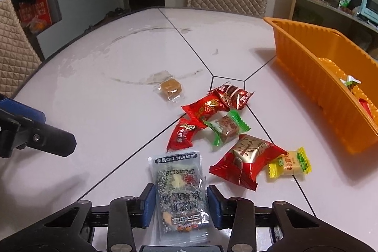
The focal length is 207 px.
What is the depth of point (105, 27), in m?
0.44
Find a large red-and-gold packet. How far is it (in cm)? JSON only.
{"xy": [248, 162], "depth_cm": 15.4}
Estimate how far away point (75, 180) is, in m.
0.18
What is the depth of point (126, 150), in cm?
20.7
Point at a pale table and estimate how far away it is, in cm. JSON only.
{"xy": [99, 120], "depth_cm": 23.5}
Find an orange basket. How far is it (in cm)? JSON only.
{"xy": [328, 82], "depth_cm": 19.8}
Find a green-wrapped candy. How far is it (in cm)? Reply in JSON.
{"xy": [226, 129], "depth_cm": 20.0}
